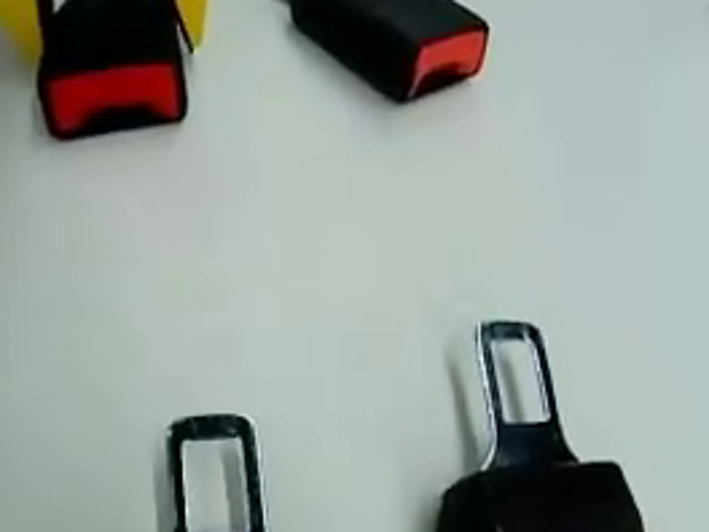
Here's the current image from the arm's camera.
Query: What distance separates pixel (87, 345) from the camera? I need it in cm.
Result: Looks like 14.3 cm.
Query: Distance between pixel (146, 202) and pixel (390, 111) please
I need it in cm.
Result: My estimate is 10.5 cm.
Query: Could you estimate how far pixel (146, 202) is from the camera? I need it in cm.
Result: It's about 17.6 cm away.
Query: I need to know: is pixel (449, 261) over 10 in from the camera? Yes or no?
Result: No.
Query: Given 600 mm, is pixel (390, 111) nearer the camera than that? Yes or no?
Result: Yes.
